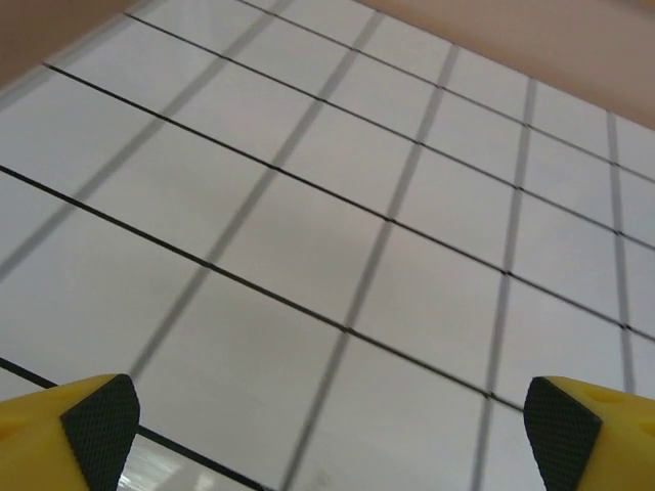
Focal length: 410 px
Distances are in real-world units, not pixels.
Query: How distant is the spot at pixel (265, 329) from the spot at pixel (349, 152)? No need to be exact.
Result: Approx. 175 mm.
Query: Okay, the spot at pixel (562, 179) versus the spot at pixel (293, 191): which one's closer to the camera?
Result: The spot at pixel (293, 191).
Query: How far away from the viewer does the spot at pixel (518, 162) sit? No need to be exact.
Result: Approx. 389 mm.
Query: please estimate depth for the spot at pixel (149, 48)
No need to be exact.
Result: Approx. 366 mm.
